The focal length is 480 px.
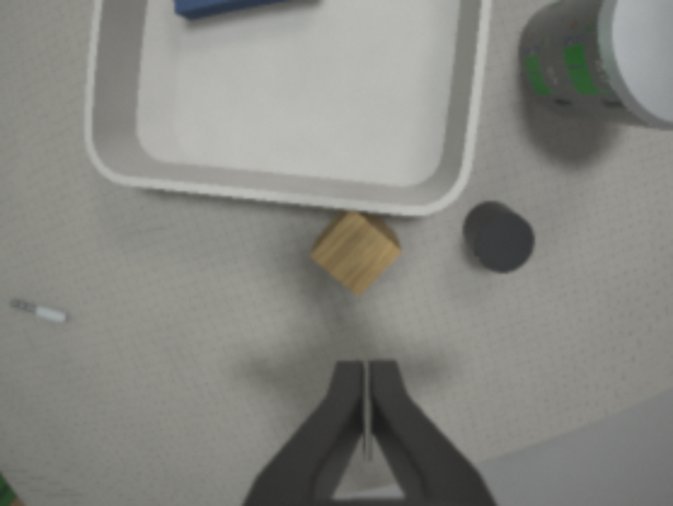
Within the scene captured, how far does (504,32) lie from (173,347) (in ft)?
0.982

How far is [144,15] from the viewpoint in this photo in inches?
9.82

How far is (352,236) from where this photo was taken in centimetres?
25.5

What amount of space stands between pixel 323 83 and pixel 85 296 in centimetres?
22.3

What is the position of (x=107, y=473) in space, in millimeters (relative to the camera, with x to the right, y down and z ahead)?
(-205, 201, 370)

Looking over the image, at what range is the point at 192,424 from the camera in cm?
34.3

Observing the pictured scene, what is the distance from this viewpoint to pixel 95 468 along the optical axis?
369 millimetres

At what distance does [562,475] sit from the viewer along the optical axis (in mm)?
1340

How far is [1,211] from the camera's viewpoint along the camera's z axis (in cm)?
29.8

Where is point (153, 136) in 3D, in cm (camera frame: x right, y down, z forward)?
(-11.3, -7.0, 27.5)

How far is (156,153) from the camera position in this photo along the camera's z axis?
0.278 metres

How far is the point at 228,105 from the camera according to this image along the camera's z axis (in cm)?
26.7
